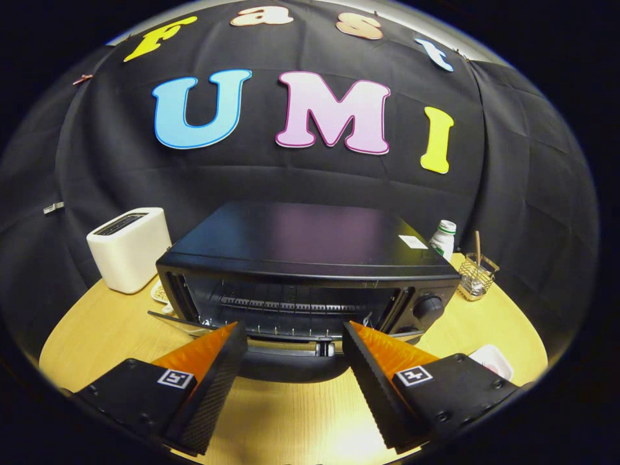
The distance from the camera to the spot at pixel (416,261) is 21.6 centimetres.
Comparing the spot at pixel (360,180) with the white bottle at (444,239), the object at greater depth is the spot at pixel (360,180).
The distance separating the spot at pixel (309,301) and the white bottle at (444,239) is roughly 29.9 centimetres.
The camera sees the spot at pixel (156,146) at a depth of 48.1 centimetres.
Between the spot at pixel (352,262) and the spot at pixel (416,261), the distance is 7.8 centimetres.
